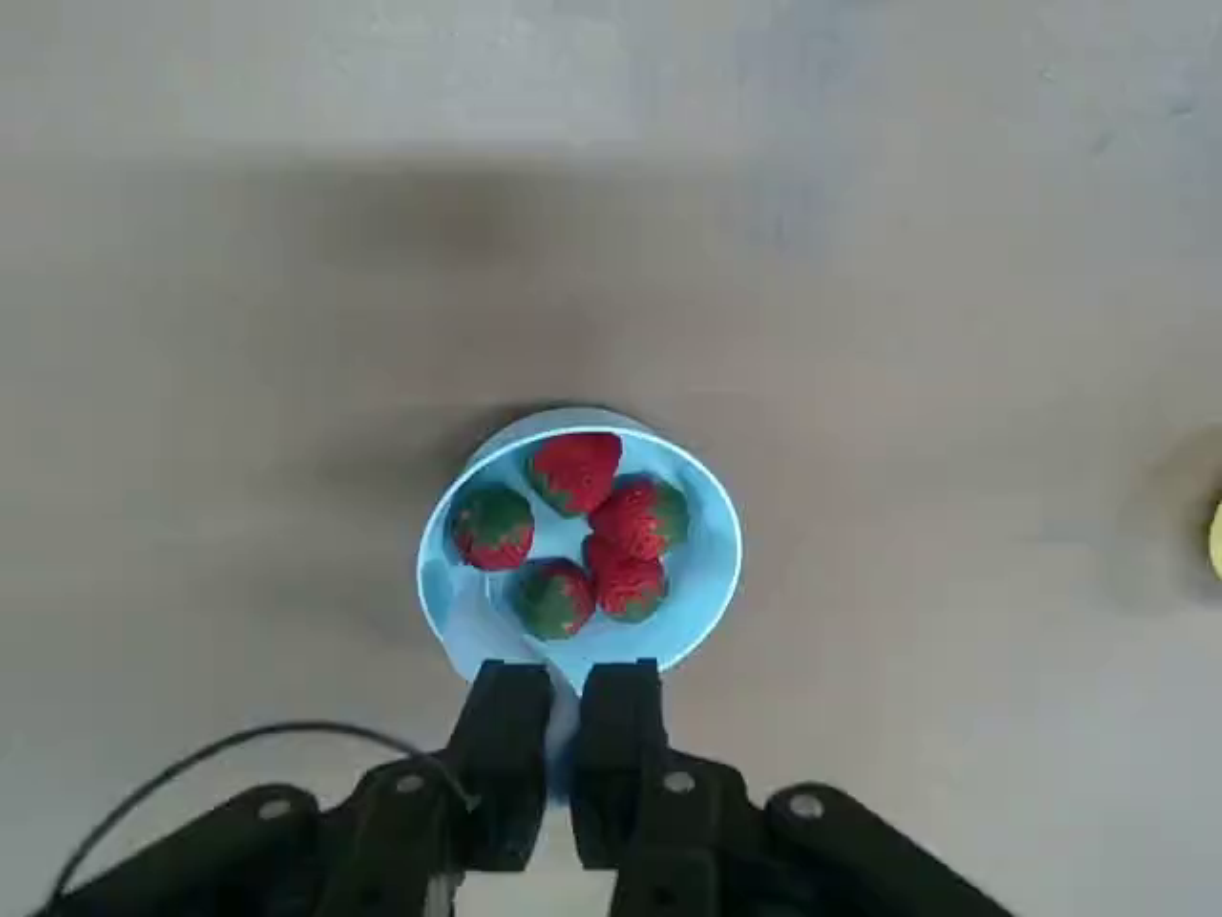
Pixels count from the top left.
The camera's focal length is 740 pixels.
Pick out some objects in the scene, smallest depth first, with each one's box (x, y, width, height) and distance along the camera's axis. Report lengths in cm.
red strawberry: [527, 434, 95, 82]; 26.7 cm
red strawberry: [451, 485, 84, 86]; 27.1 cm
red strawberry: [588, 478, 101, 82]; 27.5 cm
red strawberry: [582, 535, 86, 88]; 29.0 cm
red strawberry: [514, 558, 80, 82]; 29.3 cm

